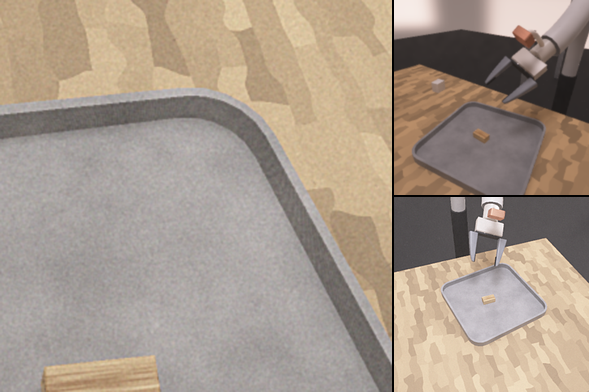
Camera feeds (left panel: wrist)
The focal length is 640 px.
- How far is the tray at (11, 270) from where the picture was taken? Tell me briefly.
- Roughly 0.304 m from the viewpoint.
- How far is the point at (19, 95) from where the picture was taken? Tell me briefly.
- Roughly 0.370 m from the viewpoint.
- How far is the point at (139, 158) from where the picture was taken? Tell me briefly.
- Roughly 0.362 m from the viewpoint.
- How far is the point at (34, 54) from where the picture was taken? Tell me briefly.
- Roughly 0.391 m from the viewpoint.
